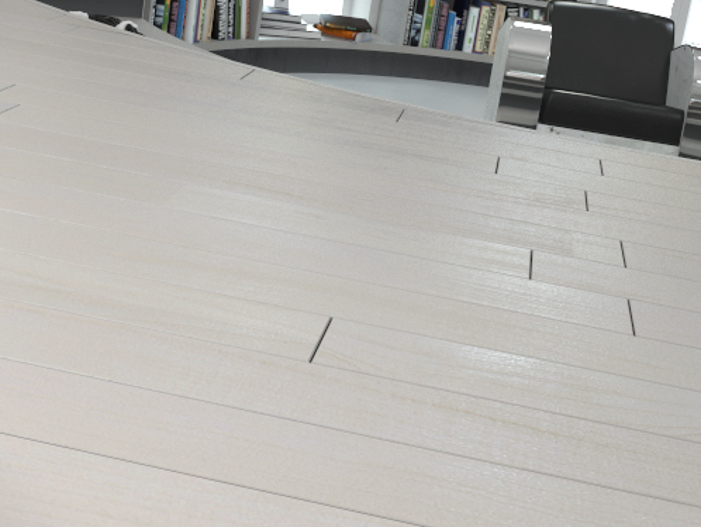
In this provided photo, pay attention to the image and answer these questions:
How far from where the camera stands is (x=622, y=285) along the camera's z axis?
165 cm

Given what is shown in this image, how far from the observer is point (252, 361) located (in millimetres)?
1253

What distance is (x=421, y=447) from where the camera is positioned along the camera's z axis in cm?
114

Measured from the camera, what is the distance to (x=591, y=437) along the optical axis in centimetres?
121

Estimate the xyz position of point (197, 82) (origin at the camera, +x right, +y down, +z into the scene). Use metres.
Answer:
(-0.30, -0.36, 2.45)

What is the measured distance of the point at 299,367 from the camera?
1257 millimetres

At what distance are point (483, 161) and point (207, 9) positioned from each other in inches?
151

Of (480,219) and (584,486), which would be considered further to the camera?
(480,219)

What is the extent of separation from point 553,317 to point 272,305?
0.34m

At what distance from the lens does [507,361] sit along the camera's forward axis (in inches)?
53.2

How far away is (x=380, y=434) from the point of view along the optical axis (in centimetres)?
115

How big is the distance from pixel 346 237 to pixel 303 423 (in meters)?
0.55

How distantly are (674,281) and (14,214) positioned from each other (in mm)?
875

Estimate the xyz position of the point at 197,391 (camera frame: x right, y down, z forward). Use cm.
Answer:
(-14, 12, 117)

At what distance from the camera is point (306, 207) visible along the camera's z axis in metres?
1.77

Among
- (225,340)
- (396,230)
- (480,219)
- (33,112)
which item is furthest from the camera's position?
(33,112)

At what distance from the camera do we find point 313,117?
2.31 meters

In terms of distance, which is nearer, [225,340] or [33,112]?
[225,340]

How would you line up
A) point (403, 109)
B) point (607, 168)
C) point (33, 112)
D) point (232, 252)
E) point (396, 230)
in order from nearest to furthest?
point (232, 252)
point (396, 230)
point (33, 112)
point (607, 168)
point (403, 109)

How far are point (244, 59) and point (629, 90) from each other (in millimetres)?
2057

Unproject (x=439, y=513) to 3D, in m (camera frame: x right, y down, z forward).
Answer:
(0.07, 0.20, 1.03)

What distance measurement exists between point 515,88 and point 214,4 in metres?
1.97

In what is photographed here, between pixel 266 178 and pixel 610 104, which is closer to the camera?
pixel 266 178
